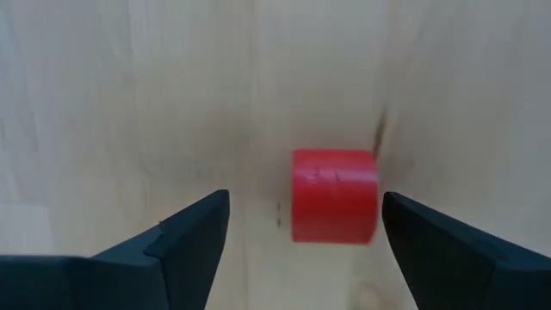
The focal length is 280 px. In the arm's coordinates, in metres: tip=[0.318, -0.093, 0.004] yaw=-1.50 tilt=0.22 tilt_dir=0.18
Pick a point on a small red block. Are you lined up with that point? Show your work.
Small red block: pixel (334, 197)
Spot straight below the gripper: (303, 206)
Error right in the picture ~ 0.010 m
Error up in the picture ~ 0.005 m
Picture right, in the arm's axes = (cos(yaw), sin(yaw)) = (cos(-1.50), sin(-1.50)) = (0.071, -0.997)
Picture up, in the arm's axes = (-sin(yaw), cos(yaw)) = (0.997, 0.071)
Move = error right * picture right + error up * picture up = 0.010 * (0.071, -0.997) + 0.005 * (0.997, 0.071) = (0.006, -0.010) m
Goal = tip + move = (0.318, -0.093) + (0.006, -0.010) = (0.324, -0.103) m
Length of the move = sqrt(0.006**2 + (-0.010)**2) = 0.012 m
Lined up (within 0.02 m)? 0.012 < 0.02, so yes
